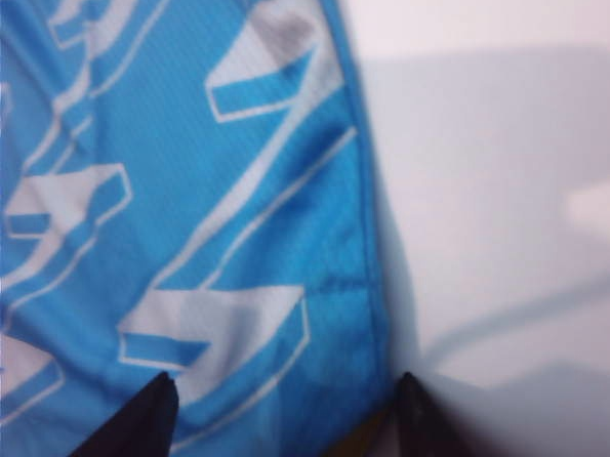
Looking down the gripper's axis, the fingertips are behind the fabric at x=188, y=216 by 5.9 cm.
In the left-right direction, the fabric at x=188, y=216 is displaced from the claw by 3.7 cm left.
